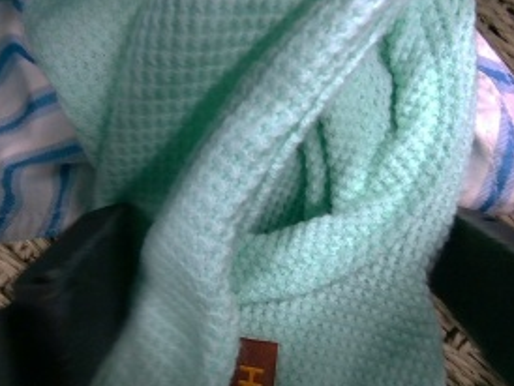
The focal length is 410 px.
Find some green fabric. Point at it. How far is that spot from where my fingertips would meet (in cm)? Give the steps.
Where the fingertips would meet: at (282, 229), depth ≈ 11.4 cm
Green fabric: at (269, 94), depth ≈ 6.7 cm
Forward = object depth - fingertip depth = 6.7 - 11.4 = -4.7 cm
Right of the fingertips ≈ -0.6 cm
Down from the fingertips ≈ -2.5 cm
Total distance = sqrt(forward^2 + right^2 + down^2) = sqrt((-4.7)^2 + (-0.6)^2 + (-2.5)^2) = 5.4 cm
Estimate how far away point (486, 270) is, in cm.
7.4
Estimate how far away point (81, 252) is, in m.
0.07
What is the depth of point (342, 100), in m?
0.09
